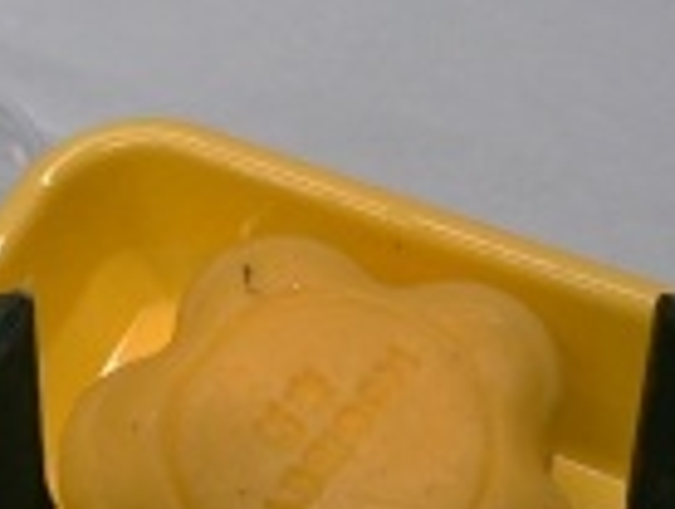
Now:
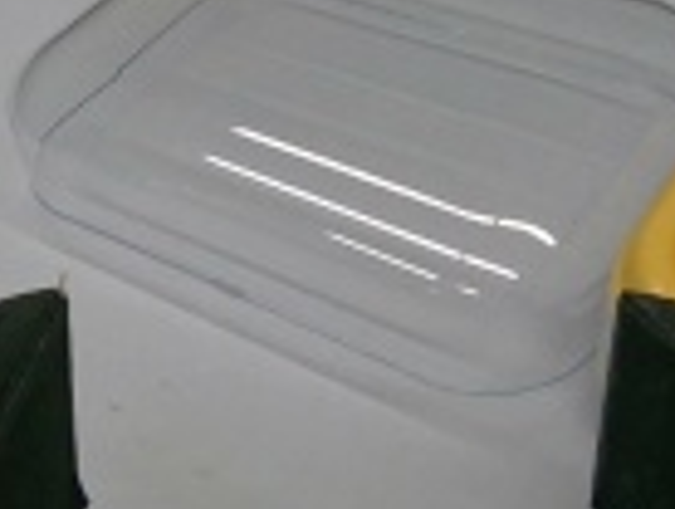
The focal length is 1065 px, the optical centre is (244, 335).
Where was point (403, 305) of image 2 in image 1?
out of view
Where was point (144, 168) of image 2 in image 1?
out of view
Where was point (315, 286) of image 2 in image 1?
out of view
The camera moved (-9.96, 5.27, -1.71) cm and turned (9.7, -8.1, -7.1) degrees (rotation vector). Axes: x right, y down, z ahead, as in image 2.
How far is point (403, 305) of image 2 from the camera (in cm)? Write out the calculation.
Match in image 1: out of view, so can't triangulate
Estimated depth: about 20.0 cm
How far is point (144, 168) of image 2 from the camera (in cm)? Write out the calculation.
Match in image 1: out of view, so can't triangulate
Estimated depth: about 23.3 cm
